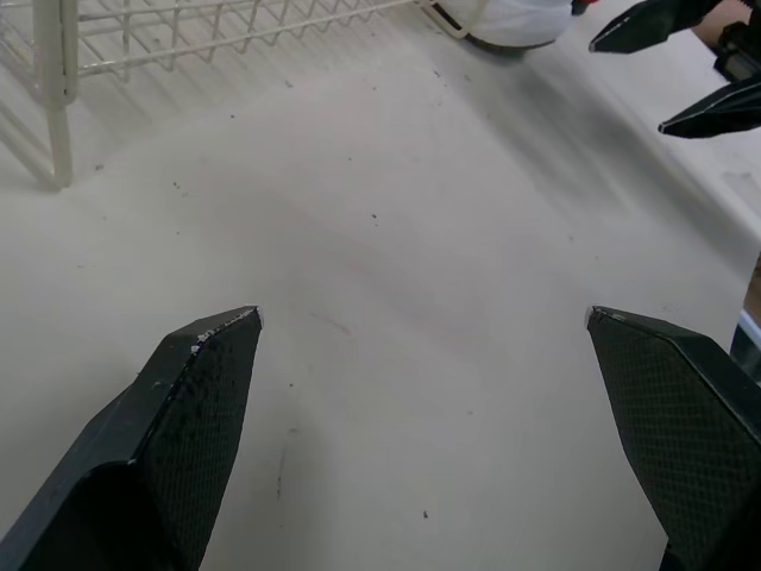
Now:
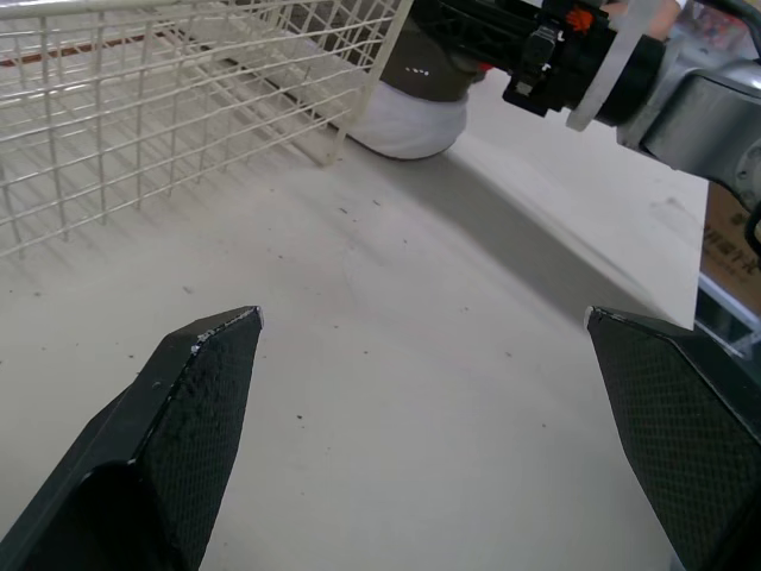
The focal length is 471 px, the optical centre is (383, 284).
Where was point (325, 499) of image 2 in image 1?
[395, 257]
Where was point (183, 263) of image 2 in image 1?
[292, 39]
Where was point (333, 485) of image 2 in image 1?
[404, 250]
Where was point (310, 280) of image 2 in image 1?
[403, 94]
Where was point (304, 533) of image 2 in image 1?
[375, 273]
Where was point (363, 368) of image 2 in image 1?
[441, 176]
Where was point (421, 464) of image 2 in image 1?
[484, 266]
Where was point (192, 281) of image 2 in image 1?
[298, 54]
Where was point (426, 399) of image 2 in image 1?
[495, 221]
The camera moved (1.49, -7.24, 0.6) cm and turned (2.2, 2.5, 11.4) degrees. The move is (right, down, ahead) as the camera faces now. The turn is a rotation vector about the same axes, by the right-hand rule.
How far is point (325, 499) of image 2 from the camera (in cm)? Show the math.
Same point in image 1: (395, 257)
Lens distortion: small
Corrected for the turn = (395, 257) rotated by (-2.2, -2.5, -11.4) degrees = (371, 275)
Shift in y = 275 - 499 = -224 px
Pixels from centre = 275 - 284 = -9 px
Depth = (focal length * move down - pixels from centre * move ahead) / shift = (471 * (-7.24) - (-9) * 0.6) / (-224) = (-3410.04 - (-5.4)) / (-224) = -3404.64 / (-224) = 15.2 cm
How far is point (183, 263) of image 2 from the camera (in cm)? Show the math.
Same point in image 1: (292, 39)
Lens distortion: small
Corrected for the turn = (292, 39) rotated by (-2.2, -2.5, -11.4) degrees = (228, 83)
Shift in y = 83 - 263 = -180 px
Pixels from centre = 83 - 284 = -201 px
Depth = (focal length * move down - pixels from centre * move ahead) / shift = (471 * (-7.24) - (-201) * 0.6) / (-180) = (-3410.04 - (-120.6)) / (-180) = -3289.44 / (-180) = 18.3 cm
